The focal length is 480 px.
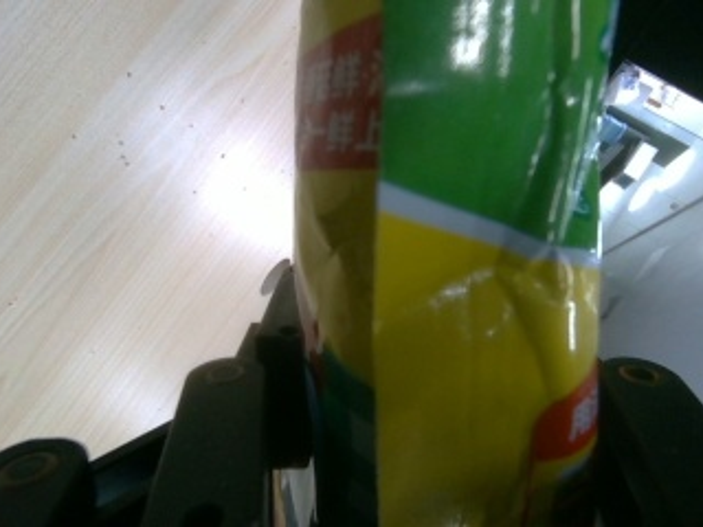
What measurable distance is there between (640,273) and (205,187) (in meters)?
2.897

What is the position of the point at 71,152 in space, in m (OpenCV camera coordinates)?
(-0.124, -0.049, 0.213)

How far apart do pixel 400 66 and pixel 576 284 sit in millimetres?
33

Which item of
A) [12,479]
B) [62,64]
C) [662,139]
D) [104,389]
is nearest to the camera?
[12,479]

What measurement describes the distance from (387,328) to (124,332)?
11.60 inches

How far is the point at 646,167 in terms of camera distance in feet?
9.268

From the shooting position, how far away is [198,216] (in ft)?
1.004

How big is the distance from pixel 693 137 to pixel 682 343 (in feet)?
4.101

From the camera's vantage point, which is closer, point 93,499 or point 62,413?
point 93,499

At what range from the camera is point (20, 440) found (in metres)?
0.286

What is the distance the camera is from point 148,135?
0.789 feet

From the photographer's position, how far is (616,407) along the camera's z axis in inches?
2.53

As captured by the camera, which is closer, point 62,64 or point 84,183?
point 62,64

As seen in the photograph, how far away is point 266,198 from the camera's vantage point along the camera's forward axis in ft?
1.193

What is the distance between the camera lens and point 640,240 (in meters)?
2.775

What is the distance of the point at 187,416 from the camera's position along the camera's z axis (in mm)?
65

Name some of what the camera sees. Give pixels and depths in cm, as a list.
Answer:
- pouch (444, 273): 5.7 cm

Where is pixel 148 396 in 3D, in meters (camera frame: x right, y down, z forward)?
(-0.160, 0.105, 0.378)
